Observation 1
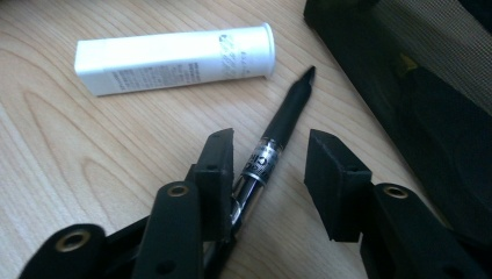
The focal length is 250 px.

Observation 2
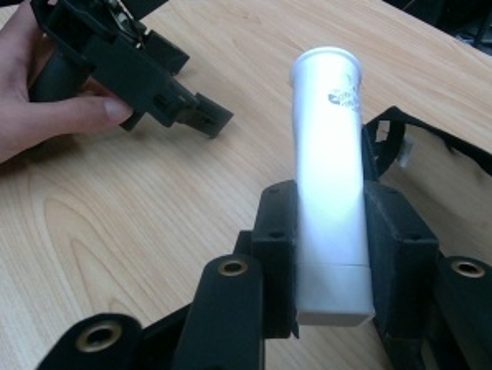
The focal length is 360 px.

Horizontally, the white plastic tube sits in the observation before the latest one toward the left.
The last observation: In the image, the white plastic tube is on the right.
